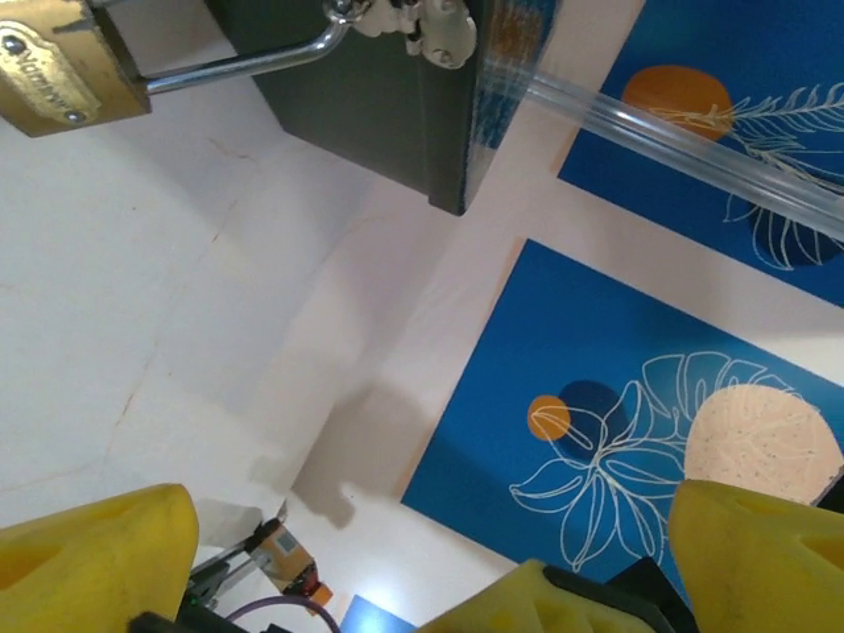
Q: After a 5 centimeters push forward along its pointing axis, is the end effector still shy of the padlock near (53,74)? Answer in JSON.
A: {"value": false}
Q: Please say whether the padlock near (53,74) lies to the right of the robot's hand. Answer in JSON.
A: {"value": false}
